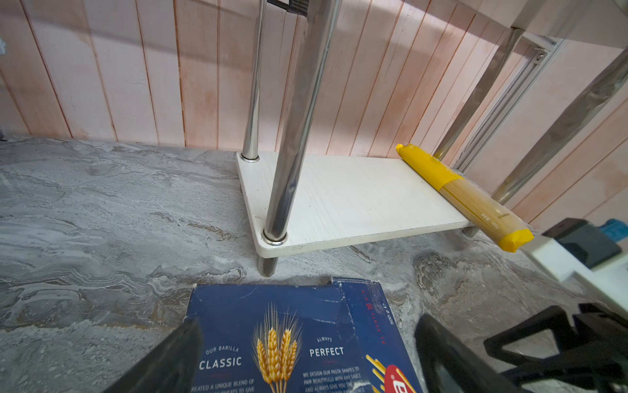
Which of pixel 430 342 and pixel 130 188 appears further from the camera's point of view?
pixel 130 188

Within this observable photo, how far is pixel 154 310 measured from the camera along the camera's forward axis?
0.222 metres

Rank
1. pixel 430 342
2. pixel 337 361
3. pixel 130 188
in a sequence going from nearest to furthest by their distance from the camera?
pixel 430 342 → pixel 337 361 → pixel 130 188

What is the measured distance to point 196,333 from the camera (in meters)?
0.084

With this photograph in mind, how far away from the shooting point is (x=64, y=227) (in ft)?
0.859

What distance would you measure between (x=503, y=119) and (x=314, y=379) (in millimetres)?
872

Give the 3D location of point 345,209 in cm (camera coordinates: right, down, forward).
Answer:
(5.2, 1.1, 31.3)

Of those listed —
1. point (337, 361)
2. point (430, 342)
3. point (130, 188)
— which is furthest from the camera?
point (130, 188)

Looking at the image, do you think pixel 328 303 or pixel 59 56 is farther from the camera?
pixel 59 56

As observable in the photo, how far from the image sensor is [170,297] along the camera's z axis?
0.235 m

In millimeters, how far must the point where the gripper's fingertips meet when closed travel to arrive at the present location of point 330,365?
95

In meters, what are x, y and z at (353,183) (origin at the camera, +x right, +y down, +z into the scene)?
(0.075, -0.027, 0.372)

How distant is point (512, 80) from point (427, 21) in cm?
38.4

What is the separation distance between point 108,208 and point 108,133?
202 millimetres

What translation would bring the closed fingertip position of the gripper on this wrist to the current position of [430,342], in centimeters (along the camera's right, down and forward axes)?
(4.8, 0.1, -0.9)

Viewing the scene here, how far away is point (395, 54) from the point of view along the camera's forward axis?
49.8 cm

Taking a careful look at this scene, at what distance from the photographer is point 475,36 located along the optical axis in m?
0.535

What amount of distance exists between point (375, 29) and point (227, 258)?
49.7 cm

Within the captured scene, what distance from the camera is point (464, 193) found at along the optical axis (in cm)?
40.3

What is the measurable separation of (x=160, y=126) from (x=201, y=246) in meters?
0.283

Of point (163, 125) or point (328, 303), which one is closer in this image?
point (328, 303)

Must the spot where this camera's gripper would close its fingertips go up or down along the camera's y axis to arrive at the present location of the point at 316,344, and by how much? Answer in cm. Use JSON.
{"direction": "down", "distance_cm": 5.5}

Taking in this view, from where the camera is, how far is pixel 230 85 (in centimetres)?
42.9

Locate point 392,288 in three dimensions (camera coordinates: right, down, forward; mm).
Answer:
(120, 118, 316)

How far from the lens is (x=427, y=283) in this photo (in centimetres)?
34.2

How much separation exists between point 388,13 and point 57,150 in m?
0.635

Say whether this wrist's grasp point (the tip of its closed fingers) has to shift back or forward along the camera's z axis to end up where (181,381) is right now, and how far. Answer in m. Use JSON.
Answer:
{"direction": "back", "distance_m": 0.017}
